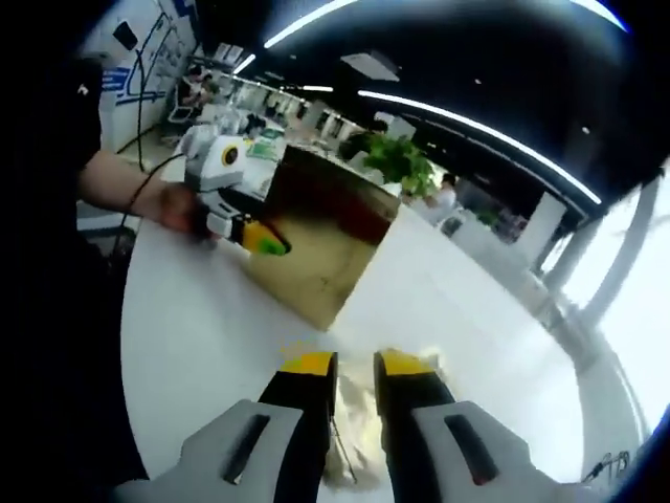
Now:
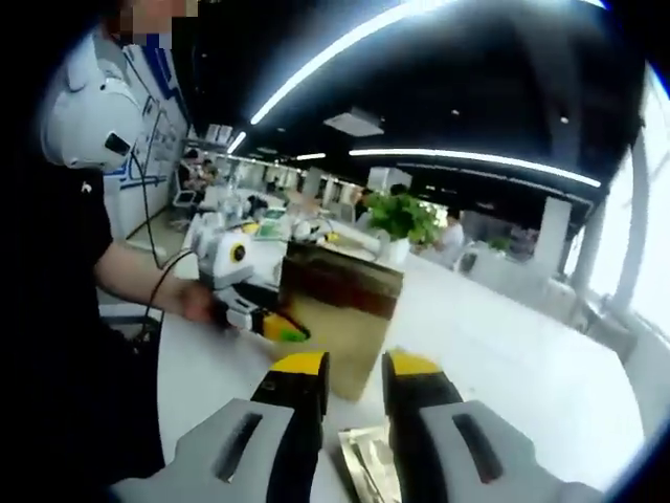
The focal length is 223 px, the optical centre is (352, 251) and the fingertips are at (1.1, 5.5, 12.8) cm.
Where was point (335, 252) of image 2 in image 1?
[333, 164]
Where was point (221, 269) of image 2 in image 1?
[210, 170]
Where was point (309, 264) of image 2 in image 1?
[303, 171]
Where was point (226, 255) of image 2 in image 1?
[218, 155]
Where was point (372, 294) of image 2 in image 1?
[365, 213]
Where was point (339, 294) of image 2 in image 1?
[330, 209]
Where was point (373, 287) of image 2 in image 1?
[368, 205]
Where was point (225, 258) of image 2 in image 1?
[216, 159]
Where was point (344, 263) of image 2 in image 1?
[341, 177]
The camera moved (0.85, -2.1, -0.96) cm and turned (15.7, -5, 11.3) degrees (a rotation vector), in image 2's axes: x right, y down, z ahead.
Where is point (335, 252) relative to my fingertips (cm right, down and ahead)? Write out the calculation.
Same point in image 1: (333, 164)
Lens distortion: too large to triangulate
Estimated depth ≈ 21.5 cm
Right of the camera = (x - centre x) × depth / focal length = (335 - 352) × 21.5 / 223 = -1.6 cm
Down from the camera = (y - centre y) × depth / focal length = (252 - 251) × 21.5 / 223 = 0.1 cm
From the fingertips = (right, down, depth) - fingertips = (-1.6, 0.1, 21.5) - (1.1, 5.5, 12.8) = (-2.7, -5.4, 8.7) cm
Between the fingers? no
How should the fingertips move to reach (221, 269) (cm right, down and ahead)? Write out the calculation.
Same point in image 1: (210, 170)
Lens distortion: too large to triangulate
Estimated depth ≈ 24.4 cm
Right of the camera ≈ -16.5 cm
Down from the camera ≈ 2.2 cm
From the fingertips = (right, down, depth) - fingertips = (-16.5, 2.2, 24.4) - (1.1, 5.5, 12.8) = (-17.6, -3.3, 11.6) cm
Between the fingers? no
